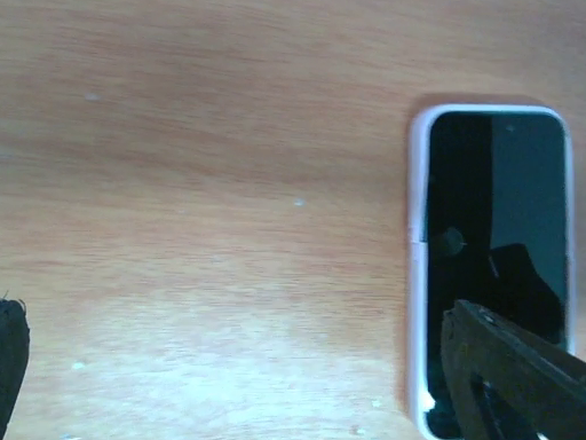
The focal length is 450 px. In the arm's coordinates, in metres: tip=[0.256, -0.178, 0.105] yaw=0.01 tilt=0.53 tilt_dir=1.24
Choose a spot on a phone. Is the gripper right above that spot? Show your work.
Phone: at (491, 175)
Where the gripper would land: (193, 258)
Gap right in the image ~ 0.133 m
Gap up in the image ~ 0.037 m
Image right, in the arm's axes = (cos(yaw), sin(yaw)) = (cos(0.01), sin(0.01)) = (1.000, 0.010)
Image up, in the arm's axes = (-sin(yaw), cos(yaw)) = (-0.010, 1.000)
Move = gap right * image right + gap up * image up = 0.133 * (1.000, 0.010) + 0.037 * (-0.010, 1.000) = (0.133, 0.038) m
Goal = tip + move = (0.256, -0.178) + (0.133, 0.038) = (0.389, -0.140) m
Length of the move = sqrt(0.133**2 + 0.038**2) = 0.138 m
Lined up (within 0.02 m)? 0.138 >= 0.02, so no
